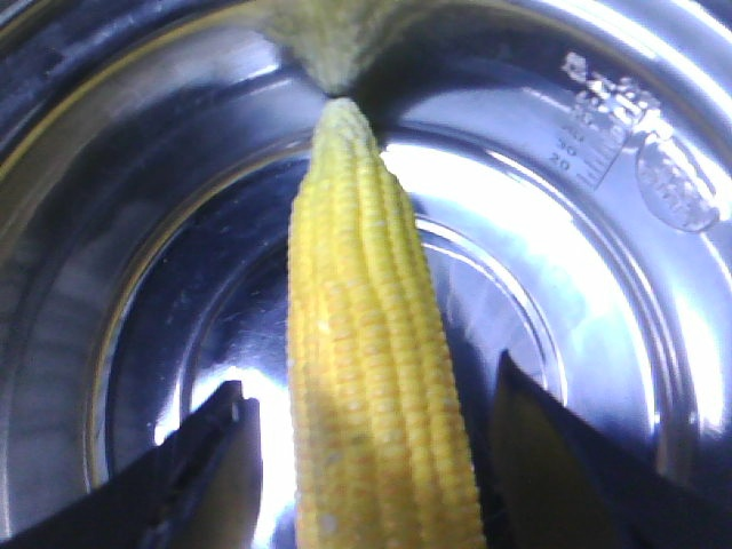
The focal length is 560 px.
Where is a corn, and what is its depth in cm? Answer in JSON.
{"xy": [384, 468], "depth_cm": 10.1}
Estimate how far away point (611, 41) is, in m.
0.135
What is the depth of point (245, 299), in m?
0.203
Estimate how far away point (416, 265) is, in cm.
13.3
